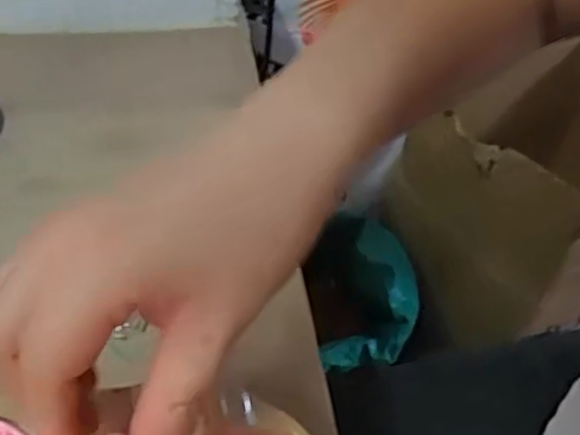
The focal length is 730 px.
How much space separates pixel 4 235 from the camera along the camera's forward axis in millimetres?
374

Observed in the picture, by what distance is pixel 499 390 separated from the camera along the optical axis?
0.459m

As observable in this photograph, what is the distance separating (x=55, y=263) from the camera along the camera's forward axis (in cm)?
19.5

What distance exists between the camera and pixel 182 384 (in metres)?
0.203

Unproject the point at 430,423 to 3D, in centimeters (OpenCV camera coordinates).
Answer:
(8.5, 12.8, 45.4)

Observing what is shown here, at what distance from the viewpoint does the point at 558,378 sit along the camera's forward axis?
0.450 metres

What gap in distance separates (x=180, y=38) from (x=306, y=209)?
32.2cm

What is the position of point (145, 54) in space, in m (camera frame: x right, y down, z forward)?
(-0.101, -0.112, 0.501)

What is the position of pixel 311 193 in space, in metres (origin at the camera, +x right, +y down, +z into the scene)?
(0.006, -0.007, 0.225)

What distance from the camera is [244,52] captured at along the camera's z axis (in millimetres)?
498

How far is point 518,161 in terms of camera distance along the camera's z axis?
2.689ft

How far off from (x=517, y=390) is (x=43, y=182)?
31.0 centimetres

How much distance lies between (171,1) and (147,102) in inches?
6.39

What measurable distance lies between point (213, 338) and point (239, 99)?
0.925 ft

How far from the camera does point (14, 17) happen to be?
0.550 metres

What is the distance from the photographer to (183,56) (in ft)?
1.628
